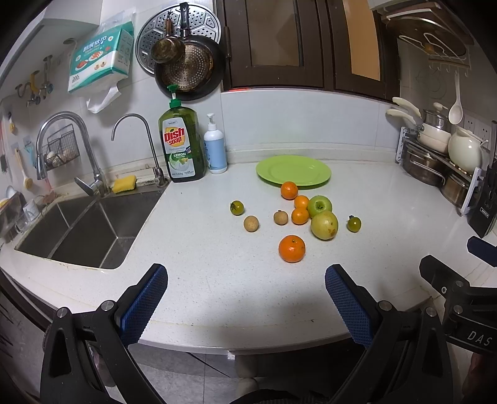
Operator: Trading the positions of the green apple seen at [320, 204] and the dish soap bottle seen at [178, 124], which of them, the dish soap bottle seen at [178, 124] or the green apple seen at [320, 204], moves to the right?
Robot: The dish soap bottle.
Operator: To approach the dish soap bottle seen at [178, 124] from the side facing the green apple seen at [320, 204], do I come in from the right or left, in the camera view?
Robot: Right.
